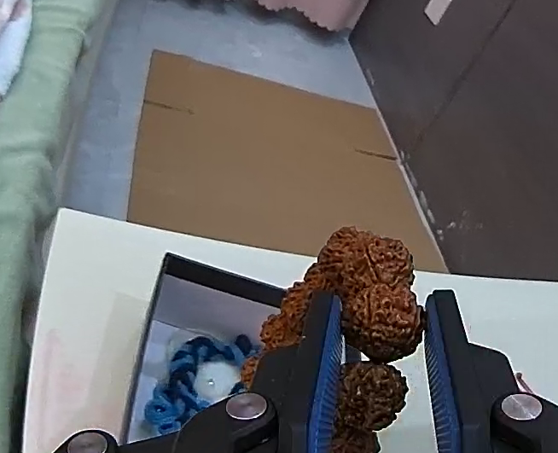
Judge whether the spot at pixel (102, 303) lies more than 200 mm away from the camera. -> yes
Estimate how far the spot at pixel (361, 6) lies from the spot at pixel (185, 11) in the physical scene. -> 605 mm
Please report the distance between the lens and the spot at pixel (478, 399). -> 84 mm
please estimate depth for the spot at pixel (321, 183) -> 1187 mm
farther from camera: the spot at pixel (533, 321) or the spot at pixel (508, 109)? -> the spot at pixel (508, 109)
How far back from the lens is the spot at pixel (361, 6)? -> 1670 mm
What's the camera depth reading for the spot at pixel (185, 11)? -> 1507 mm
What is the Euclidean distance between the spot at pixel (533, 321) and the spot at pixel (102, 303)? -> 338 mm
